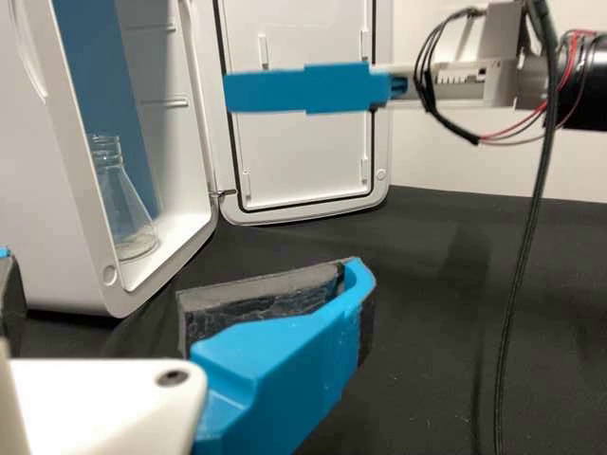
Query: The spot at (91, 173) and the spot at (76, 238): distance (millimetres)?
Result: 58
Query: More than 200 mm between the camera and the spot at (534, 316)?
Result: Yes.
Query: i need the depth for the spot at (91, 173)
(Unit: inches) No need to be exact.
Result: 15
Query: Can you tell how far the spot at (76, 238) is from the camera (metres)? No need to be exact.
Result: 0.37
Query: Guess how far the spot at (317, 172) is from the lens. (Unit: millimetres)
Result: 635
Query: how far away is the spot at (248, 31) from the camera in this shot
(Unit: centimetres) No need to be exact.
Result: 54
